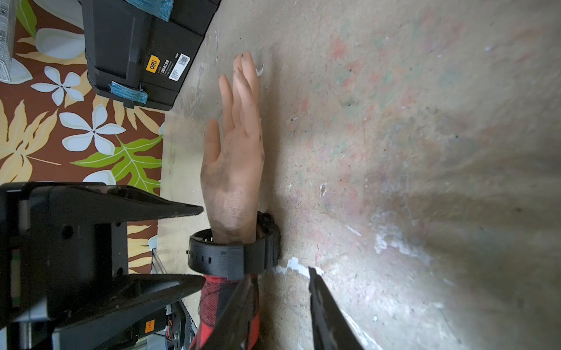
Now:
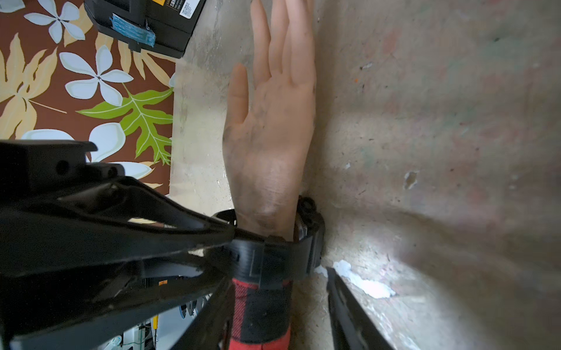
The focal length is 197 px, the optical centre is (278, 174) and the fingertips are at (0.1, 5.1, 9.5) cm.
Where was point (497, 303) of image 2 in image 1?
[370, 260]
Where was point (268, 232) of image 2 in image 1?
[234, 239]
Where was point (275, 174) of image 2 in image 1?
[237, 196]
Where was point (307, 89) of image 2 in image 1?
[255, 137]
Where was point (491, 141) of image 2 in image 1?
[354, 160]
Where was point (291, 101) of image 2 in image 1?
[245, 145]
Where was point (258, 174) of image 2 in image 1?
[225, 197]
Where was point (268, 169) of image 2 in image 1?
[232, 193]
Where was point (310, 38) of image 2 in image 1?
[254, 104]
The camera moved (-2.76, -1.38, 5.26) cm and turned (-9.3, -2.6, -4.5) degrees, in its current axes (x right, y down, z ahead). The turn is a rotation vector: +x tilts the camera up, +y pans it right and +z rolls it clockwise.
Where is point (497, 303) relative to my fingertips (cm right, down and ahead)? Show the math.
Same point in image 1: (370, 260)
Lens distortion: small
Without the rotation = (370, 260) rotated by (9.3, 2.6, 4.5) degrees = (370, 232)
Disparity in x = 370 - 497 = -127 px
Pixels from centre = 370 - 278 = 92 px
Depth = (focal length · move right - pixels from centre · move ahead) / disparity = (197 · (-2.76) - 92 · 5.26) / (-127) = (-543.72 - 483.92) / (-127) = -1027.64 / (-127) = 8.1 cm
Right of the camera ≈ 9.0 cm
Down from the camera ≈ 5.0 cm
From the fingertips = (right, down, depth) - fingertips = (9.0, 5.0, 8.1) - (0.1, 5.1, 9.5) = (8.9, -0.1, -1.4) cm
Would closing now pinch that exact spot? no
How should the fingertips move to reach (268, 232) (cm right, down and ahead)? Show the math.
Same point in image 1: (234, 239)
Lens distortion: small, but non-square pixels can throw off triangulation
Estimated depth ≈ 12.8 cm
Right of the camera ≈ -0.7 cm
Down from the camera ≈ 3.5 cm
From the fingertips = (right, down, depth) - fingertips = (-0.7, 3.5, 12.8) - (0.1, 5.1, 9.5) = (-0.8, -1.6, 3.3) cm
Would closing now pinch that exact spot? no
